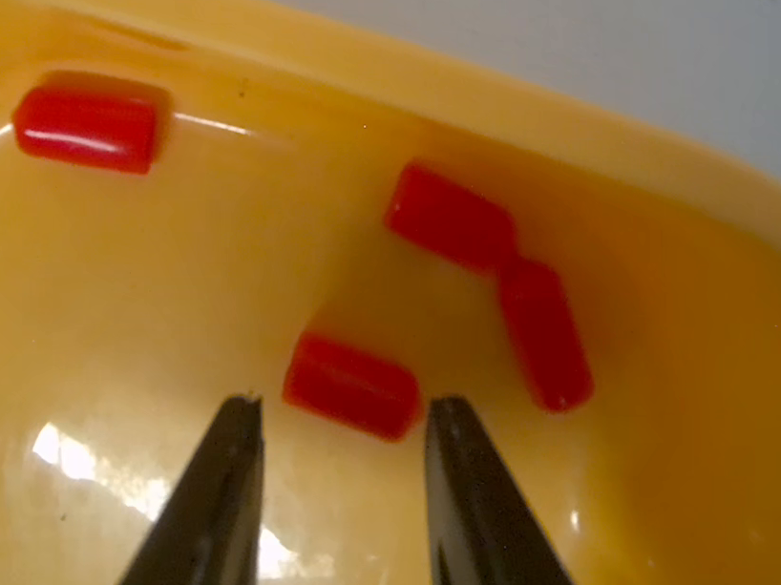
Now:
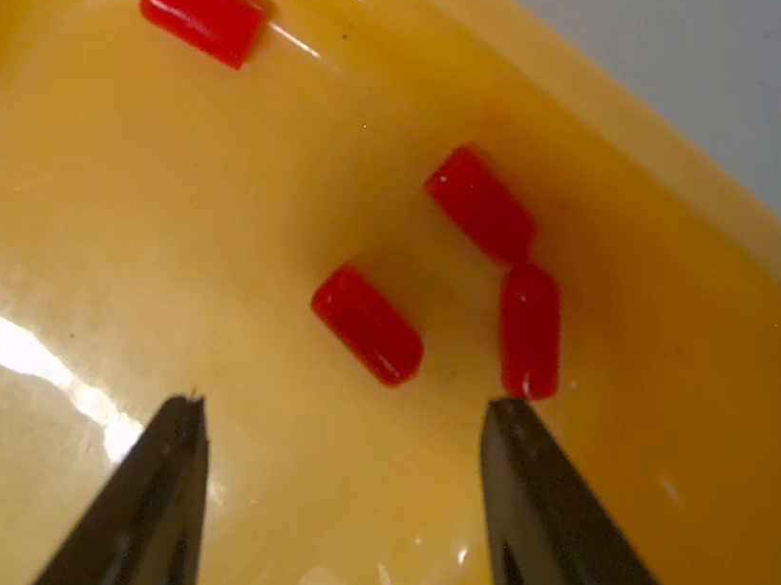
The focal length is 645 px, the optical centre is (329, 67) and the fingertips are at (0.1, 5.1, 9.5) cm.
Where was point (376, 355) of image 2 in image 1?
[366, 414]
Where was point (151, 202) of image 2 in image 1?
[95, 338]
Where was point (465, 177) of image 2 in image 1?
[419, 196]
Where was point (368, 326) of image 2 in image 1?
[347, 389]
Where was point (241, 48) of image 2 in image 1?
[144, 149]
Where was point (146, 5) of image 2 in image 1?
[26, 140]
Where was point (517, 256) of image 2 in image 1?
[504, 256]
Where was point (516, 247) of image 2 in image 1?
[499, 247]
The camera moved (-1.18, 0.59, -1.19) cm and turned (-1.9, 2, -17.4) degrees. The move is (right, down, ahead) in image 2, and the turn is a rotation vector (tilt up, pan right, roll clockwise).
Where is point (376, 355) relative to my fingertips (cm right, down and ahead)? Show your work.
Same point in image 1: (366, 414)
Lens distortion: small, but non-square pixels can throw off triangulation
Depth by eye ≈ 12.9 cm
Right of the camera ≈ 0.9 cm
Down from the camera ≈ 5.4 cm
From the fingertips = (right, down, depth) - fingertips = (0.9, 5.4, 12.9) - (0.1, 5.1, 9.5) = (0.8, 0.3, 3.4) cm
Between the fingers? no
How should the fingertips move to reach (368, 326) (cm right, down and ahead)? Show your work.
Same point in image 1: (347, 389)
Lens distortion: small, but non-square pixels can throw off triangulation
Depth by eye ≈ 13.0 cm
Right of the camera ≈ 0.8 cm
Down from the camera ≈ 4.9 cm
From the fingertips = (right, down, depth) - fingertips = (0.8, 4.9, 13.0) - (0.1, 5.1, 9.5) = (0.7, -0.2, 3.5) cm
Between the fingers? no
